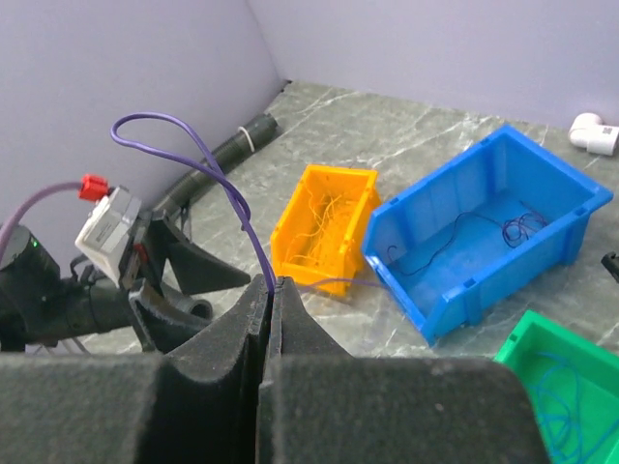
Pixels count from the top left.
The span of the blue bin at pixel (x=446, y=263) from edge to edge is 17.1 centimetres.
From where the picture was taken, the blue bin at pixel (x=446, y=263) is about 56.8 centimetres away.
At full length, the blue bin at pixel (x=446, y=263) measures close to 24.3 centimetres.
The scene depth at the orange bin at pixel (x=317, y=234) is 68.3 centimetres.
